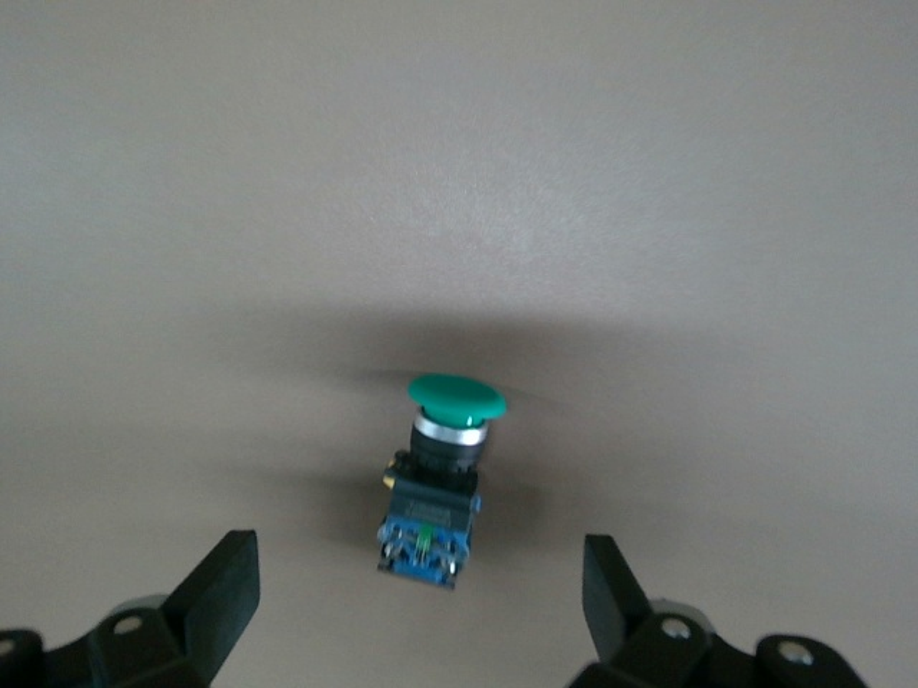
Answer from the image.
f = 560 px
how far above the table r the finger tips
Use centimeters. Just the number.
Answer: 7.7
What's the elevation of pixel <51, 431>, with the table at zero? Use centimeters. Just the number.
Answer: 0.0
